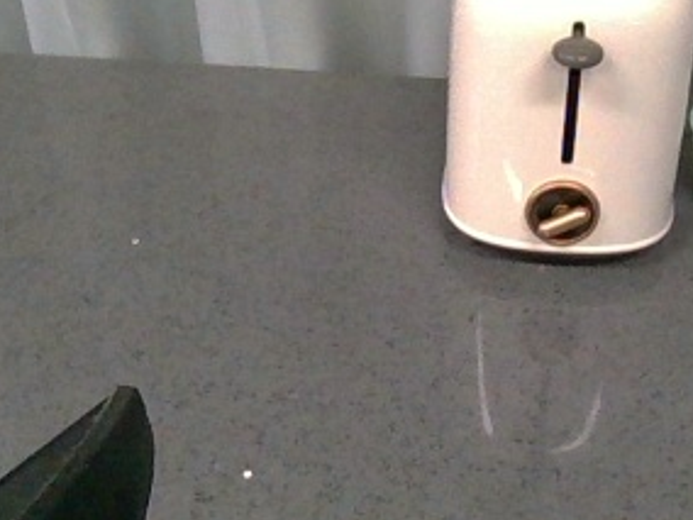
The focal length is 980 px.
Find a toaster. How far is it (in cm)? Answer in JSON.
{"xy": [572, 50], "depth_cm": 46.9}
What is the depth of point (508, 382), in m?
0.473
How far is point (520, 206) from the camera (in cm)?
52.9
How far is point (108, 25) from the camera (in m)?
0.799
